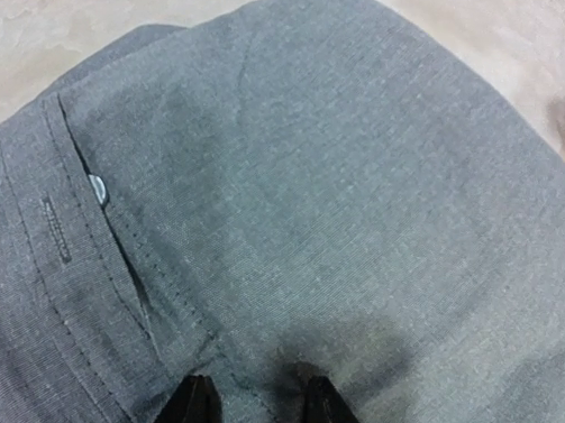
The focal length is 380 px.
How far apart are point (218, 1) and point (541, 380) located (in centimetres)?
20.9

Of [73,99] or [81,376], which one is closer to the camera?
[81,376]

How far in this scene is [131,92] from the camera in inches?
4.64

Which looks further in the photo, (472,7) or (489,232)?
(472,7)

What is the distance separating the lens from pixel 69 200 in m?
0.103

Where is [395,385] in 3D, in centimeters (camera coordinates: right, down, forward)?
(3.0, 4.5, 9.1)

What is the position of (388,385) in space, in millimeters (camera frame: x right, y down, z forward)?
(28, 45, 91)

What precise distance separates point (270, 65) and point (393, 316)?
9.0 cm

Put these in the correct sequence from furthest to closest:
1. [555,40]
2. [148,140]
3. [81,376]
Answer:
[555,40] → [148,140] → [81,376]

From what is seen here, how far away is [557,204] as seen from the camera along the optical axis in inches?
4.31

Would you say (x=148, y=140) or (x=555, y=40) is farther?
(x=555, y=40)

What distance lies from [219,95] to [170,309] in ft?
0.222

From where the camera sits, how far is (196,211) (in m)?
0.103

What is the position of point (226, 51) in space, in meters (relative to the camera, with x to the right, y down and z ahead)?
(-0.020, -0.058, 0.128)

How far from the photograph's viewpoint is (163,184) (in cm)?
10.5

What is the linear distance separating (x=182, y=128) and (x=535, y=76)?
0.179 m

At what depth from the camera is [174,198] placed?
0.104 metres

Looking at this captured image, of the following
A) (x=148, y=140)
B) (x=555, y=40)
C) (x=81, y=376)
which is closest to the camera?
(x=81, y=376)

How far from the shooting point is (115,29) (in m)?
0.164

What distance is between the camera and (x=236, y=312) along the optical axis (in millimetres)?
94

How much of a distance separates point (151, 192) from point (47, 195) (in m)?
0.035

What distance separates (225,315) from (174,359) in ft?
0.058

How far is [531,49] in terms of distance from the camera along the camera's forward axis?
172 millimetres
